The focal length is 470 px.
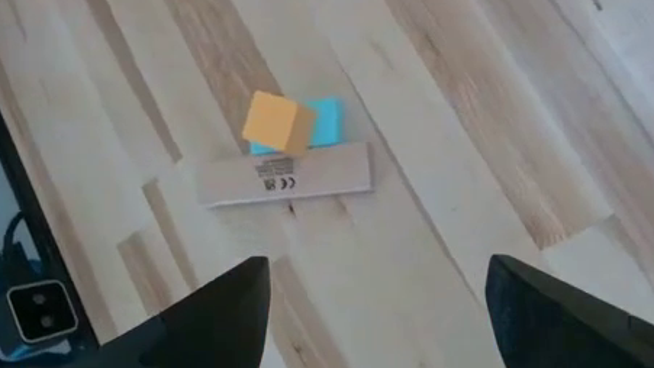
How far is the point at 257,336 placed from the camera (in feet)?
0.307

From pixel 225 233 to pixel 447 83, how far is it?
18.1 centimetres

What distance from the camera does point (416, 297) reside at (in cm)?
28.6

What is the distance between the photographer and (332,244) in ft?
1.005

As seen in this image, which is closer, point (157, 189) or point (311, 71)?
point (311, 71)

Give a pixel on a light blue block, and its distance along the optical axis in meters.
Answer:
(324, 122), 0.296 meters

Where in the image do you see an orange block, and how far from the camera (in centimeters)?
[271, 120], 27.4 centimeters

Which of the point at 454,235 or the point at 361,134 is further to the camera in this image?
the point at 361,134

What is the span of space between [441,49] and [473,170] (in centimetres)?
7.6

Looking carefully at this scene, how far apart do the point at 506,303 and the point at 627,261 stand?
0.644ft

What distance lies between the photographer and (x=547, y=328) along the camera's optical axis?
80 millimetres

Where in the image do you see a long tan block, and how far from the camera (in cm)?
(289, 176), 30.3 cm

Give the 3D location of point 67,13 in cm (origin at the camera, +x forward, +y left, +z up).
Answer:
(39.6, 21.6, 14.2)

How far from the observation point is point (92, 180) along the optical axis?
1.248ft

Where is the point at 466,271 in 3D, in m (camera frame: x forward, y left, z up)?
(0.276, -0.082, -0.052)

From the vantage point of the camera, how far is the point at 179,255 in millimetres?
348

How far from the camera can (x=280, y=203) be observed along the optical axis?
320 millimetres

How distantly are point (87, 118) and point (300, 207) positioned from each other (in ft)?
0.663

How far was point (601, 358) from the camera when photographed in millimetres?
66

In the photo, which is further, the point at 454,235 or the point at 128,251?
the point at 128,251
